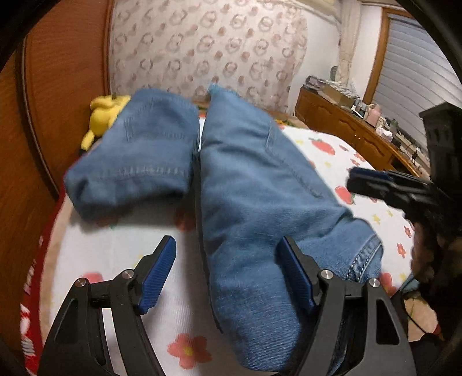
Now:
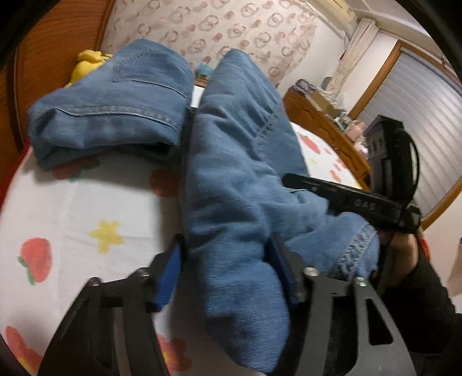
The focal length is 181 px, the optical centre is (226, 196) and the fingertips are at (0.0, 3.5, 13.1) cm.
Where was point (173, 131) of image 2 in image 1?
[181, 181]
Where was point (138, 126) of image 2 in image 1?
[153, 184]
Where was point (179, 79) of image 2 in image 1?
[183, 123]
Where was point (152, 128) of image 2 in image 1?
[165, 183]
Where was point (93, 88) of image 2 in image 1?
[112, 154]
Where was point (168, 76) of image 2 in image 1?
[173, 123]
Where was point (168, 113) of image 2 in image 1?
[177, 165]
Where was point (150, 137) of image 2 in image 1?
[165, 191]
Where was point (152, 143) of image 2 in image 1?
[167, 194]
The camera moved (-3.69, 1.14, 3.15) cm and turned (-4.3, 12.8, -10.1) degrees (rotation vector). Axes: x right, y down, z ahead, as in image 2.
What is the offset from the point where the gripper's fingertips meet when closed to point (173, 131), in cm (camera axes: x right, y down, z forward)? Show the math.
Match in image 1: (181, 181)
Lens distortion: too large to triangulate
Depth by eye ≈ 13.9 cm
Right of the camera ≈ -4.5 cm
Down from the camera ≈ -5.5 cm
Offset = (right, down, depth) - fingertips = (-4.5, -5.5, 13.9) - (0.0, 3.5, 13.1) = (-4.5, -9.0, 0.8) cm
Would closing now pinch that exact spot? no
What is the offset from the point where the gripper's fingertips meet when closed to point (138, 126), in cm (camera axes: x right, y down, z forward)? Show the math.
Match in image 1: (153, 184)
Lens distortion: too large to triangulate
Depth by eye ≈ 11.9 cm
Right of the camera ≈ -6.8 cm
Down from the camera ≈ -5.4 cm
Offset = (right, down, depth) - fingertips = (-6.8, -5.4, 11.9) - (0.0, 3.5, 13.1) = (-6.8, -8.9, -1.2) cm
Would closing now pinch that exact spot? no
